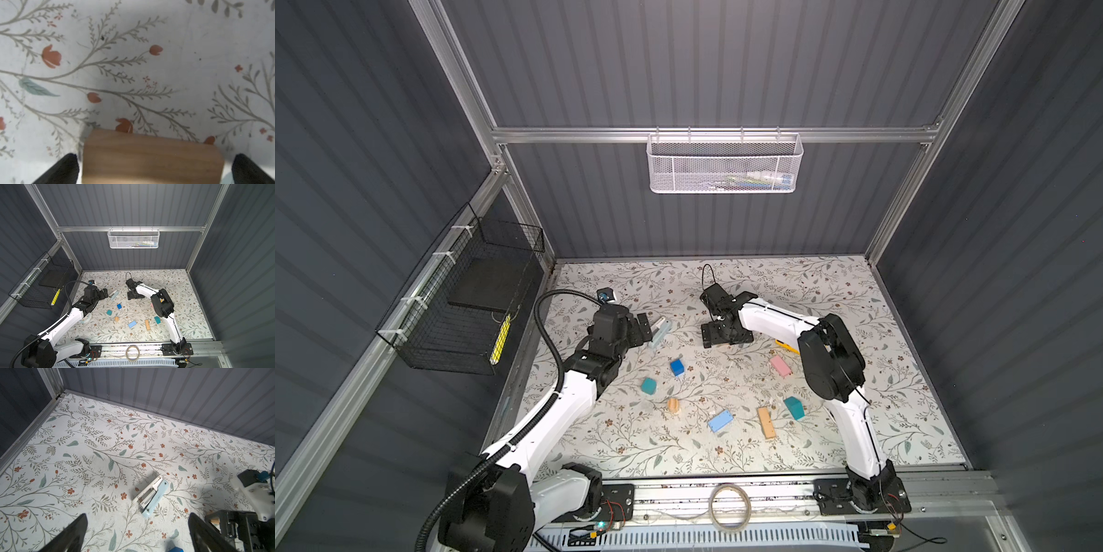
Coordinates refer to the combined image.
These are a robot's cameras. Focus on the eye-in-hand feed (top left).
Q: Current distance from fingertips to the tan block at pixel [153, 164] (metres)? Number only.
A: 0.011
